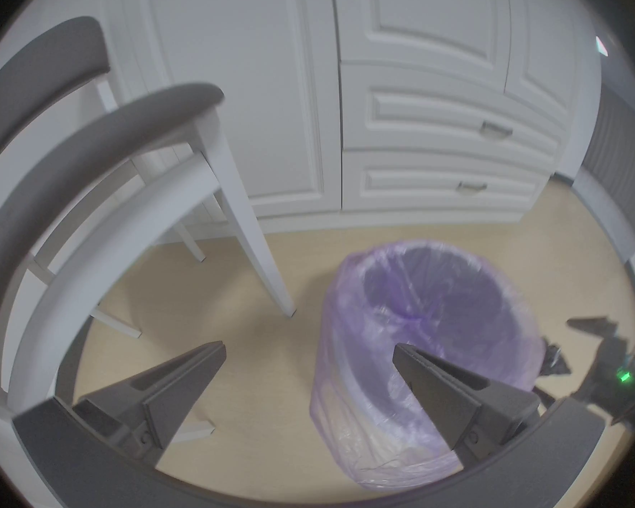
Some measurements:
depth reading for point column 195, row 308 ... 18 inches
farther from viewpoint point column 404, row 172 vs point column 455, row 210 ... point column 455, row 210
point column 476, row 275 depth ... 8 inches
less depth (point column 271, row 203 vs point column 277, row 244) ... point column 271, row 203
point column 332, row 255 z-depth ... 21 inches
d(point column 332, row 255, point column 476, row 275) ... 15 inches
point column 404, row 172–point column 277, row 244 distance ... 16 inches
